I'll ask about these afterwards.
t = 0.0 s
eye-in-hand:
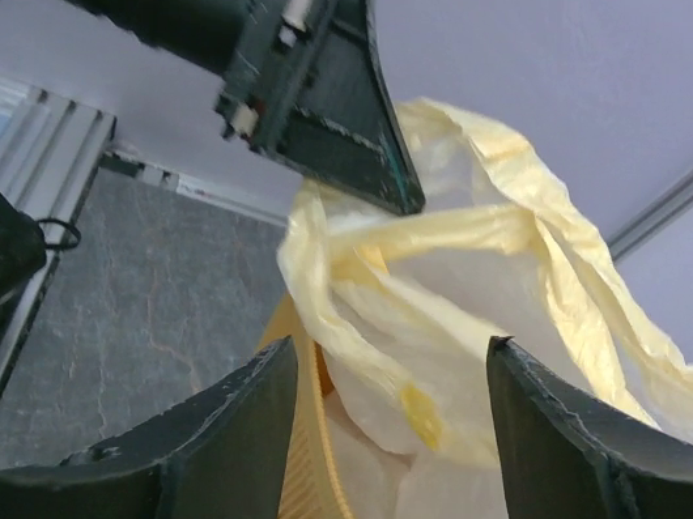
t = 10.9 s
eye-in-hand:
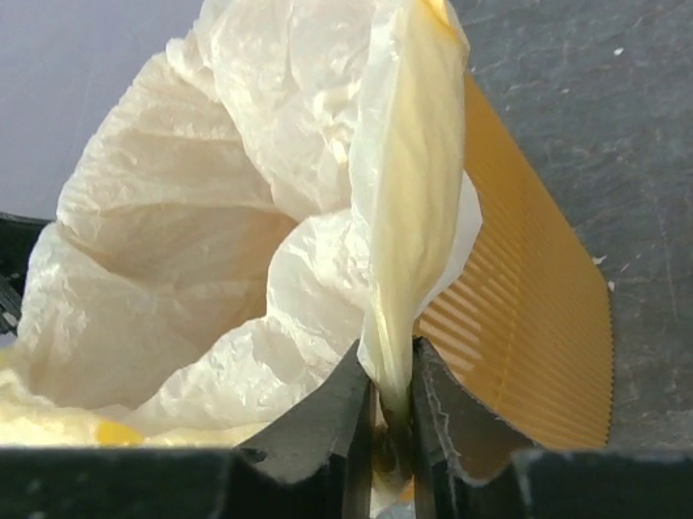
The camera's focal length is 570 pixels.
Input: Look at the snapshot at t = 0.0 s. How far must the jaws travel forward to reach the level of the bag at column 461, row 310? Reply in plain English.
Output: 5.0cm.
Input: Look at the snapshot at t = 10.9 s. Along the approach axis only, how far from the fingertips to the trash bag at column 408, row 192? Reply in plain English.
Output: That'd be 1.6cm.
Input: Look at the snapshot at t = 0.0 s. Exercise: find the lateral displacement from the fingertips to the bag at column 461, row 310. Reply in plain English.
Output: Maybe 2.6cm to the right.
